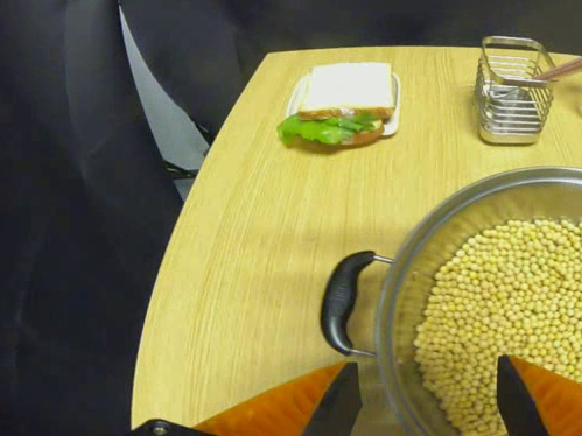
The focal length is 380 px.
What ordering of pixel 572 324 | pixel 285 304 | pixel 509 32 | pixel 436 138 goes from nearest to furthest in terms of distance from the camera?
pixel 572 324 → pixel 285 304 → pixel 436 138 → pixel 509 32

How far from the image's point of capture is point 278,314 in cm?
31.4

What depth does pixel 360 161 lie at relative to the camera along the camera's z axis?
1.292 ft

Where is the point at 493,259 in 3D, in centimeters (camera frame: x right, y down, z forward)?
(16.3, 4.1, 27.0)

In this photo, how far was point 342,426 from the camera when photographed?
116 millimetres

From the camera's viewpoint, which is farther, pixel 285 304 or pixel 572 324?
pixel 285 304

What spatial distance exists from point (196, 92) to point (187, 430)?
799mm

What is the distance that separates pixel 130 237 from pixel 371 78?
0.573 m

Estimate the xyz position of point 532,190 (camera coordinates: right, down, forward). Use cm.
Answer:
(18.9, -2.3, 25.0)

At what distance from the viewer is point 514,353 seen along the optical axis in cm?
22.5

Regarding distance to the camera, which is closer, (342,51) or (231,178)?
(231,178)

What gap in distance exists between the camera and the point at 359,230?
34.1 centimetres

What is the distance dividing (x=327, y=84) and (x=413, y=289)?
29.9 centimetres

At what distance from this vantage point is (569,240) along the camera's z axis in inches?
9.92

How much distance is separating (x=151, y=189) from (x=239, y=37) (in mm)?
400

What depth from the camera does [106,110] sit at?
622mm

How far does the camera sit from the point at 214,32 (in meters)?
0.701

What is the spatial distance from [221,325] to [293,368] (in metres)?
0.079

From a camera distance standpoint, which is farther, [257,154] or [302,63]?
[302,63]

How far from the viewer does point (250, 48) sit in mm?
733

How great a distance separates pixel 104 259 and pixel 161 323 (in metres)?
0.399

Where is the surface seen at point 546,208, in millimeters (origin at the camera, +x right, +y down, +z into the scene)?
(210, -7, 258)

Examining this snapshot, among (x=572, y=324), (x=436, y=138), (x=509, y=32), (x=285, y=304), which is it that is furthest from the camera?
(x=509, y=32)
